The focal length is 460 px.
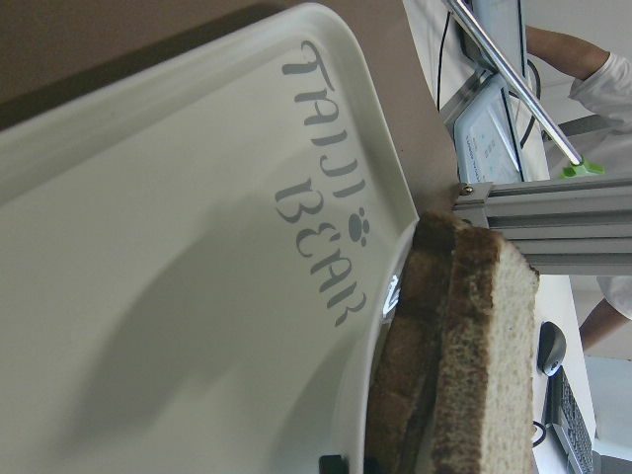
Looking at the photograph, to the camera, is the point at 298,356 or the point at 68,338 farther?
the point at 298,356

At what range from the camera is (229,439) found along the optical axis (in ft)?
0.56

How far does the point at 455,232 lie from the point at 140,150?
4.24 inches

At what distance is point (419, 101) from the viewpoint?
301 mm

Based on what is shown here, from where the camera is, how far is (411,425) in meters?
0.14

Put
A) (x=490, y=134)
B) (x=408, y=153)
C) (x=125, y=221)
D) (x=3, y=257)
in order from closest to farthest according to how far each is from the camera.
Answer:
1. (x=3, y=257)
2. (x=125, y=221)
3. (x=408, y=153)
4. (x=490, y=134)

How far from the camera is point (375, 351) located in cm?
15.6

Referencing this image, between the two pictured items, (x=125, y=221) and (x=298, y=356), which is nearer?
(x=125, y=221)

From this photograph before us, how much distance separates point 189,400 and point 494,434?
0.10 meters

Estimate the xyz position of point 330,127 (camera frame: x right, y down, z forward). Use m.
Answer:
(0.007, -0.055, 0.226)

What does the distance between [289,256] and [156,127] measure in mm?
78

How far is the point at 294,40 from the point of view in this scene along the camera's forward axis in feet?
0.67

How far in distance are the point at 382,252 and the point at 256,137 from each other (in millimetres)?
107

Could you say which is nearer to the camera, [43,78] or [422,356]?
[43,78]

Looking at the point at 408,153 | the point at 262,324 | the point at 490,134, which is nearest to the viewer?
the point at 262,324

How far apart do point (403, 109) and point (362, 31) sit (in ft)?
0.18

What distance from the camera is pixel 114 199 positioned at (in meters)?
0.14

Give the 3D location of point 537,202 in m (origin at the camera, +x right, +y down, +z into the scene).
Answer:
(0.146, -0.024, 0.304)

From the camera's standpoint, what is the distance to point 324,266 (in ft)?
0.72

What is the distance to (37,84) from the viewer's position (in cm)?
12.5

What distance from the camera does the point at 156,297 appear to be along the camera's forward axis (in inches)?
5.89

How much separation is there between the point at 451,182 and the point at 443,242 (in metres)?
0.19

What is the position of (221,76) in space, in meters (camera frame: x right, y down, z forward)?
(-0.036, -0.061, 0.173)
